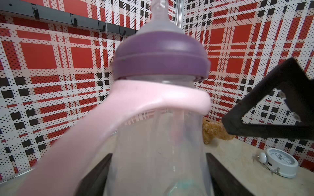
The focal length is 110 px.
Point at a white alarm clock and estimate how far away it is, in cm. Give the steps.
Location: (281, 163)
Opposite edges: (272, 172), (283, 150)
Apparent size = √((283 - 272)² + (172 - 150)²) = 25 px
True size ≈ 9.0 cm
Depth = focal length × true size / apparent size = 110 × 9.0 / 25 = 39.6 cm
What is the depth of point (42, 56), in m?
0.35
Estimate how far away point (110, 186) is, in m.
0.07
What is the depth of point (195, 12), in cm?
66.4
